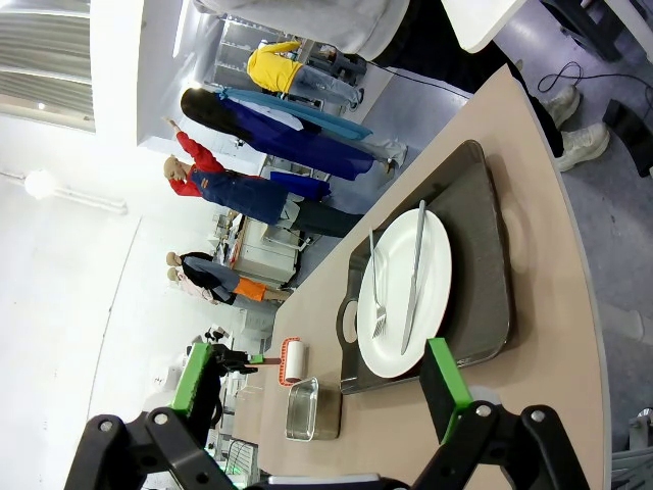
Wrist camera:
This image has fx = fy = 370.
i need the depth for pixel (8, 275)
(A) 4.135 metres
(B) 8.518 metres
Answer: (A) 4.135 metres
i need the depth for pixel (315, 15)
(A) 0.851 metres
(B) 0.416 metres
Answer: (A) 0.851 metres
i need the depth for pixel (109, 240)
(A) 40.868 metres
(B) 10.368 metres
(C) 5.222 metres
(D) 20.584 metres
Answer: (C) 5.222 metres
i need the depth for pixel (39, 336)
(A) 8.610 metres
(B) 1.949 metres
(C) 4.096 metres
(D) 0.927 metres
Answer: (C) 4.096 metres
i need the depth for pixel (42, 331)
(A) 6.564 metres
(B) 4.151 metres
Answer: (B) 4.151 metres
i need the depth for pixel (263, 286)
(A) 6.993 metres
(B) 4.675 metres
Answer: (B) 4.675 metres
